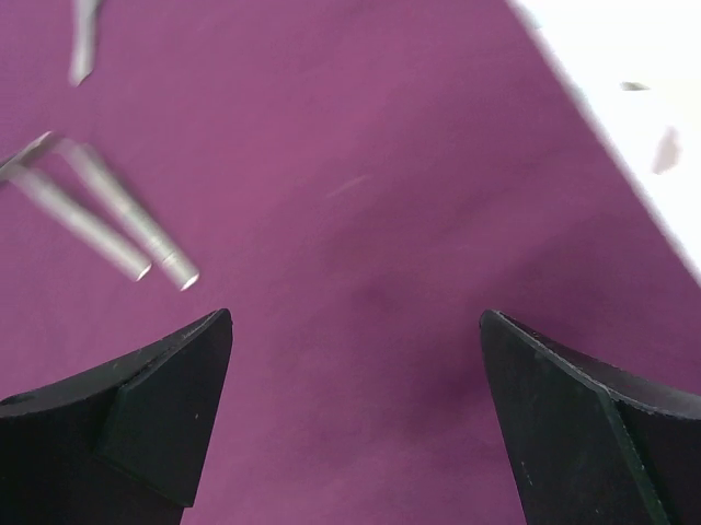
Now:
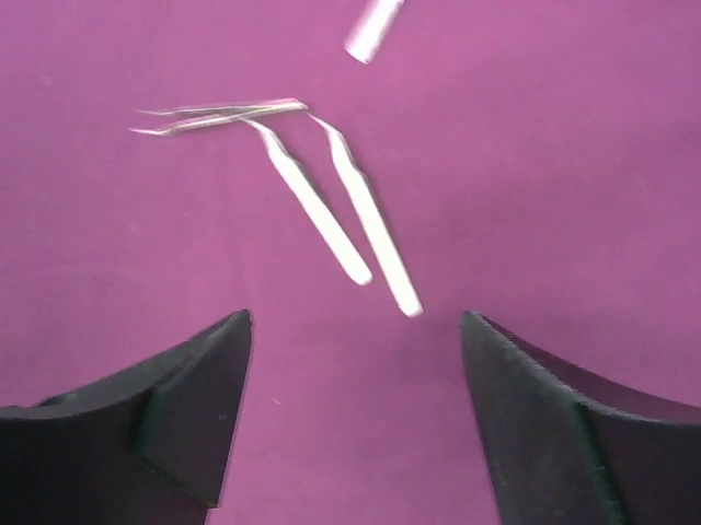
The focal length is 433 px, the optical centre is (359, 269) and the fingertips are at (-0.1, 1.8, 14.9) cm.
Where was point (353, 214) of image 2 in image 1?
[122, 217]
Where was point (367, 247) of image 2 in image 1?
[143, 241]
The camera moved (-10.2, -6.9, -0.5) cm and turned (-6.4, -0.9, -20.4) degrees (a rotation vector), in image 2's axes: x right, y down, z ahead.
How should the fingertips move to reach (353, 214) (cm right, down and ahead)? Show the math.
Match in image 1: (122, 217)
Lens distortion: small
With the camera's turn undone = (122, 217) rotated by (6.4, 0.9, 20.4) degrees = (166, 88)
Disparity in x = 166 - 353 = -187 px
Pixels from centre = 166 - 359 = -193 px
Depth = (focal length * move right - pixels from centre * move ahead) / disparity = (433 * (-10.2) - (-193) * (-0.5)) / (-187) = (-4416.6 - 96.5) / (-187) = -4513.1 / (-187) = 24.1 cm
Right of the camera = (x - centre x) * depth / focal length = (353 - 359) * 24.1 / 433 = -0.3 cm
Down from the camera = (y - centre y) * depth / focal length = (214 - 269) * 24.1 / 433 = -3.1 cm
Offset = (right, down, depth) - fingertips = (-0.3, -3.1, 24.1) - (-0.1, 1.8, 14.9) = (-0.2, -4.9, 9.2) cm
Between the fingers? no
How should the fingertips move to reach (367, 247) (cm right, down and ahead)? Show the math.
Match in image 1: (143, 241)
Lens distortion: small
With the camera's turn undone = (143, 241) rotated by (6.4, 0.9, 20.4) degrees = (179, 119)
Disparity in x = 179 - 367 = -188 px
Pixels from centre = 179 - 359 = -180 px
Depth = (focal length * move right - pixels from centre * move ahead) / disparity = (433 * (-10.2) - (-180) * (-0.5)) / (-188) = (-4416.6 - 90) / (-188) = -4506.6 / (-188) = 24.0 cm
Right of the camera = (x - centre x) * depth / focal length = (367 - 359) * 24.0 / 433 = 0.4 cm
Down from the camera = (y - centre y) * depth / focal length = (247 - 269) * 24.0 / 433 = -1.2 cm
Offset = (right, down, depth) - fingertips = (0.4, -1.2, 24.0) - (-0.1, 1.8, 14.9) = (0.5, -3.0, 9.1) cm
Between the fingers? no
